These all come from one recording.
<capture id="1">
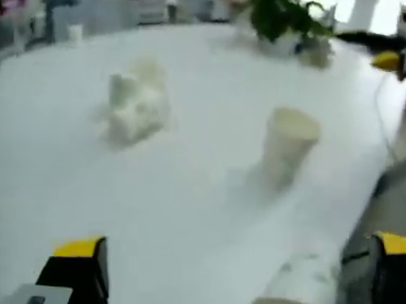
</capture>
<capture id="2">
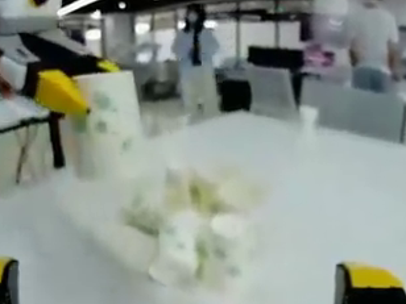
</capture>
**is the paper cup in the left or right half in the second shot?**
left

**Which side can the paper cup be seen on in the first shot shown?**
right

